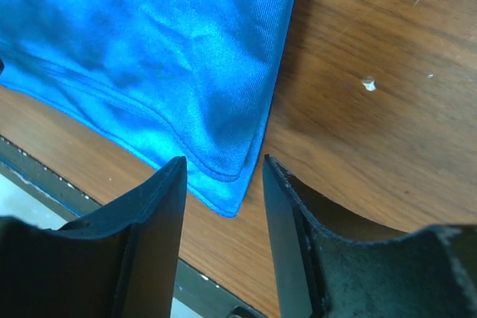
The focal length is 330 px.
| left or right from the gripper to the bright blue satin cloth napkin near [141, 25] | left |
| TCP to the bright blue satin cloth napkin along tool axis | 5.8cm |
